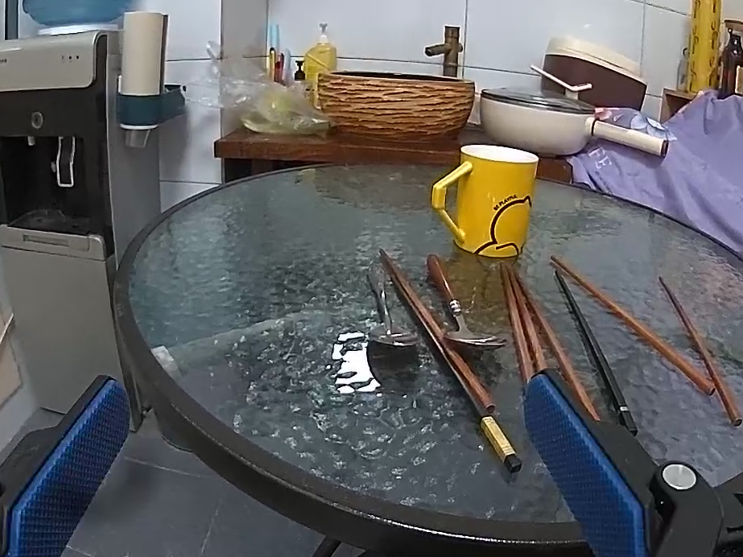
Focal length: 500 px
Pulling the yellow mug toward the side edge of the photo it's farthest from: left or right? left
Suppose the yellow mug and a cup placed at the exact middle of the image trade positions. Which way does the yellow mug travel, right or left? left
